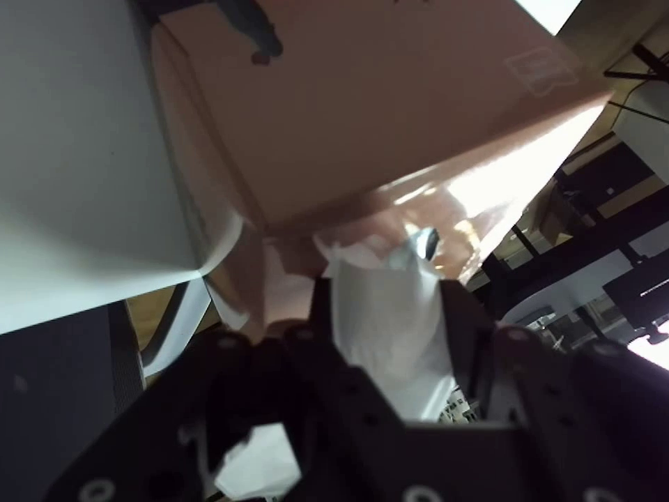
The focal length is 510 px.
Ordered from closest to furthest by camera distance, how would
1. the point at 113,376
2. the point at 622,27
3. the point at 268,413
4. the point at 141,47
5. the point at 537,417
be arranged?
the point at 537,417
the point at 268,413
the point at 141,47
the point at 113,376
the point at 622,27

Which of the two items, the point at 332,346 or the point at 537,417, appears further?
the point at 332,346

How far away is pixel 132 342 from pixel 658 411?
1.948 ft

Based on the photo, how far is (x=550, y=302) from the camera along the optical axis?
131.5 centimetres

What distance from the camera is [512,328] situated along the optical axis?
0.444ft

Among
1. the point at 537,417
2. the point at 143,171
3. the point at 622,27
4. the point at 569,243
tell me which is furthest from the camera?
the point at 622,27

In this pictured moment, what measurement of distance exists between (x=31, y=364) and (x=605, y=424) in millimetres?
513

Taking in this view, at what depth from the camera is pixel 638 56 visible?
7.487 feet

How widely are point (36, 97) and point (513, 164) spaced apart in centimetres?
18.2

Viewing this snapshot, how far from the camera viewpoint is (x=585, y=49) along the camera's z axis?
6.744 ft

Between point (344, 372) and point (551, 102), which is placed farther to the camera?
point (551, 102)

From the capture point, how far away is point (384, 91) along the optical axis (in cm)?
14.9

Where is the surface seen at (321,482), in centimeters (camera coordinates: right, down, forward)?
(-0.2, 3.8, 8.3)

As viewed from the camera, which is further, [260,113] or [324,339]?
[260,113]

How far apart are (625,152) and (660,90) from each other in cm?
65.4

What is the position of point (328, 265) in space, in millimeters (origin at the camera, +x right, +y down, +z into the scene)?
(-2, 5, 157)

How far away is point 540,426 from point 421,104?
92 millimetres

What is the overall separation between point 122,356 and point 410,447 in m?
0.58

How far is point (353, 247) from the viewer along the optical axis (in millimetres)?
155

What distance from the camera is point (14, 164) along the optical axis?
218mm

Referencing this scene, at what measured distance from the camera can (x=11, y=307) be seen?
0.964 ft

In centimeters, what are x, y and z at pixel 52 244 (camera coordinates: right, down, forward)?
(-15.4, -0.4, 26.9)

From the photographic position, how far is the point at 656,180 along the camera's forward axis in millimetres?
3070
